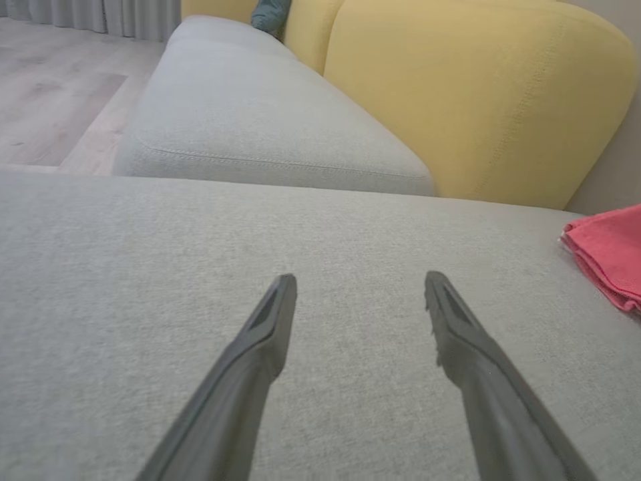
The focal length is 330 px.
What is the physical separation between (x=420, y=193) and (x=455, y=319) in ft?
1.953

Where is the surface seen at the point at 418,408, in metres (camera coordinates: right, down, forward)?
(0.052, 0.090, 0.164)

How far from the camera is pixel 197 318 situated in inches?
7.49

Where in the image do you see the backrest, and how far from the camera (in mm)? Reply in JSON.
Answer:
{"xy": [479, 100], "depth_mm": 598}

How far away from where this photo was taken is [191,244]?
9.66 inches

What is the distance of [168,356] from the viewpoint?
6.64 inches

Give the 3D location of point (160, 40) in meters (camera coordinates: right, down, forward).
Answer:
(-1.432, -1.801, 3.117)

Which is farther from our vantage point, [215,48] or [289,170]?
[215,48]

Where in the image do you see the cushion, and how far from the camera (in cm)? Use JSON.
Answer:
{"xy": [131, 300], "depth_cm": 19.4}

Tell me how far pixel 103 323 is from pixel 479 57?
28.25 inches

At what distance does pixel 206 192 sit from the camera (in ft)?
1.097

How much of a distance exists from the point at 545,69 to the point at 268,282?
23.11 inches

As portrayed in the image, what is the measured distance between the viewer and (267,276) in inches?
8.95

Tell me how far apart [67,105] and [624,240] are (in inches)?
73.45

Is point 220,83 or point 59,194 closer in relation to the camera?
point 59,194

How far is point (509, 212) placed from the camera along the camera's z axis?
0.443m

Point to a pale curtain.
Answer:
[98, 14]

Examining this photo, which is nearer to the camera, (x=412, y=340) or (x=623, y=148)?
(x=412, y=340)

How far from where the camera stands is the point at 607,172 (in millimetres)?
635

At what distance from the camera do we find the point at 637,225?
29.0cm
